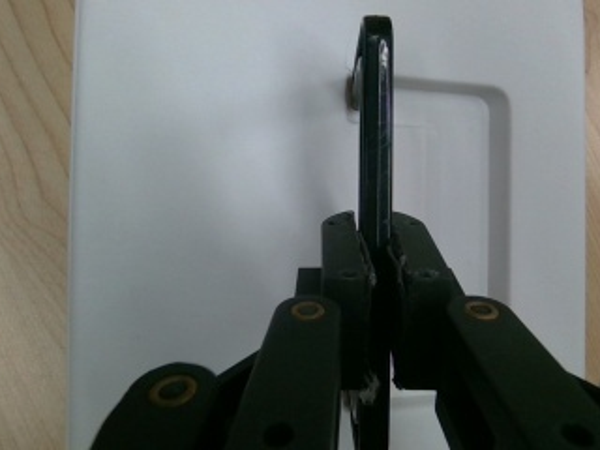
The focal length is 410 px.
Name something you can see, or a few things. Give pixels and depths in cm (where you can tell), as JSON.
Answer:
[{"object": "flat white plastic lid", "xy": [212, 186], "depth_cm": 13.4}, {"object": "thin black handle", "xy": [375, 122]}]

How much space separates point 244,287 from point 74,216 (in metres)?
0.065

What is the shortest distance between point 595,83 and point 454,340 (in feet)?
0.566

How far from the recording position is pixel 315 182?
0.137 m

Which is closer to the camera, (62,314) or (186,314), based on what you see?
(186,314)

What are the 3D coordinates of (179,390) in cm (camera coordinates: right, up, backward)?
(-1.7, -2.4, -6.0)

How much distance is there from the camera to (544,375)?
2.12 inches

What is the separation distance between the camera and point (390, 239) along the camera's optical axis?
0.091 metres

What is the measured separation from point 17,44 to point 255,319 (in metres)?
0.126

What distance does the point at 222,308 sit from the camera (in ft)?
0.427

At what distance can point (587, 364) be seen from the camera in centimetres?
16.9

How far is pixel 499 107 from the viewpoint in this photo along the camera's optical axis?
154 mm

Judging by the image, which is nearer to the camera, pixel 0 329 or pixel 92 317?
pixel 92 317

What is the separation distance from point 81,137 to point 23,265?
0.048 m

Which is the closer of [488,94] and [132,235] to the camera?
[132,235]

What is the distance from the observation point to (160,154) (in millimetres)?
132

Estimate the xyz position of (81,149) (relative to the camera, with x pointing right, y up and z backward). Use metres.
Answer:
(-0.073, 0.026, -0.144)

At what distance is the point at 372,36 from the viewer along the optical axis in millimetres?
85
